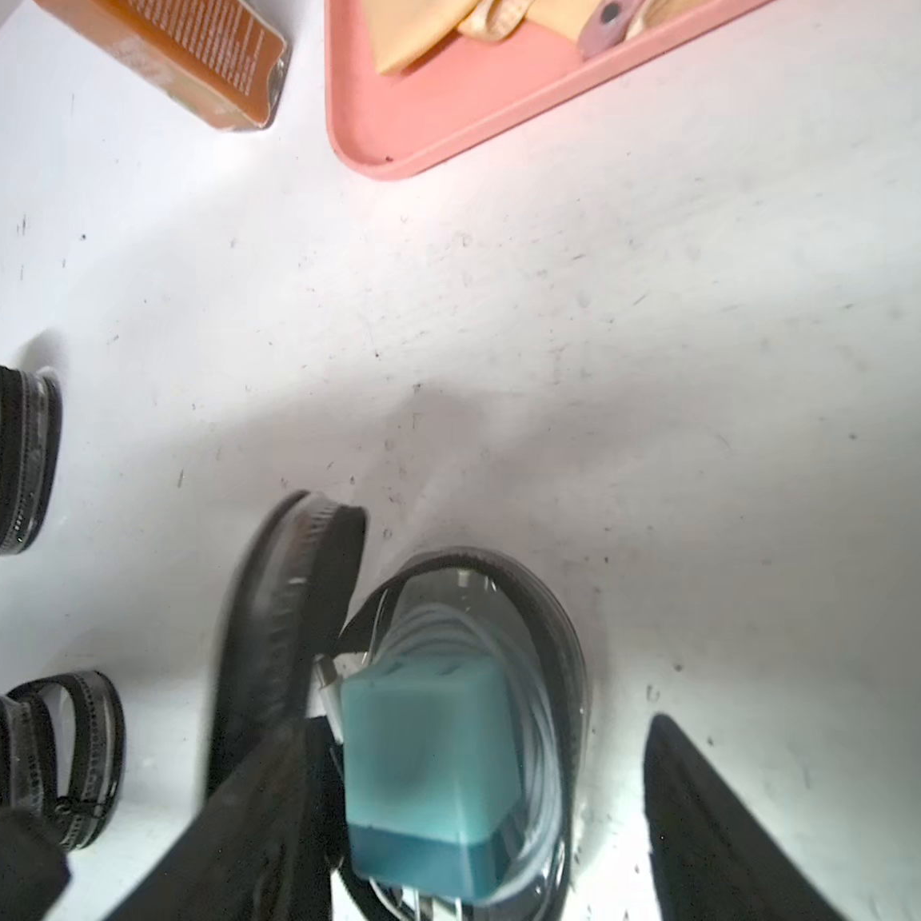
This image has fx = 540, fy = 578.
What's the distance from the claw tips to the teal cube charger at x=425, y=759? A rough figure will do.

4 cm.

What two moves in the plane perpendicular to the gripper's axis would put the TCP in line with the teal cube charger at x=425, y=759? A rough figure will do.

1 cm to the left, then 3 cm down.

